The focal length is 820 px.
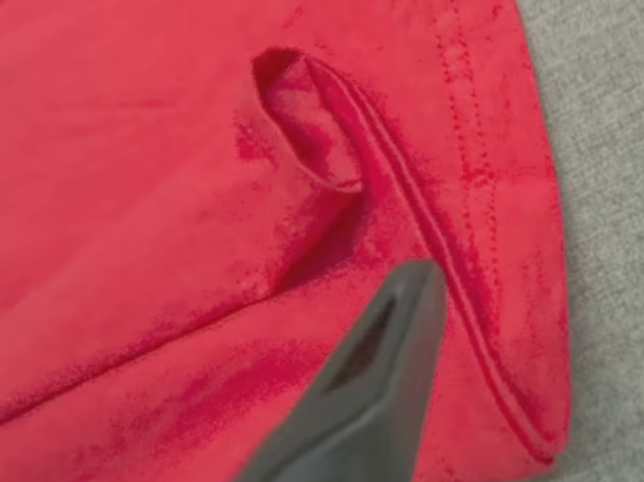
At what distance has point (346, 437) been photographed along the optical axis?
3.23 inches

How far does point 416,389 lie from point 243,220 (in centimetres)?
8.5

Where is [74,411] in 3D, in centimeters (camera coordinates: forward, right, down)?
(18.2, -4.6, 3.3)

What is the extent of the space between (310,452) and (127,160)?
0.461ft

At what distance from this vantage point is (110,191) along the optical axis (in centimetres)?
20.9

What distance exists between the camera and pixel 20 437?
0.187 metres

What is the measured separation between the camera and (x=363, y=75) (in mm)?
177

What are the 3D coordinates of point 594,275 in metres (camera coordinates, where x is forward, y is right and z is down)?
(0.136, 0.046, 0.006)

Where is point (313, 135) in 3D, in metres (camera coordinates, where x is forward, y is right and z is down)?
(0.173, -0.001, -0.021)

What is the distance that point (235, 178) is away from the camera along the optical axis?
6.87 inches

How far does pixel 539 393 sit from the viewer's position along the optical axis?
0.437 ft

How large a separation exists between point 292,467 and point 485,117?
3.70 inches

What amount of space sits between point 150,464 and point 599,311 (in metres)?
0.093

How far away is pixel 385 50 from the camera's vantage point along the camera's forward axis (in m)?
0.175

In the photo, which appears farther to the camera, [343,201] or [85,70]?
[85,70]

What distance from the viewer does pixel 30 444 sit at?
18.5 centimetres

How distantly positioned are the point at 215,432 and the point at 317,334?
29 millimetres

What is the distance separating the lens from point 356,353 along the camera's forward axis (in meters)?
0.092
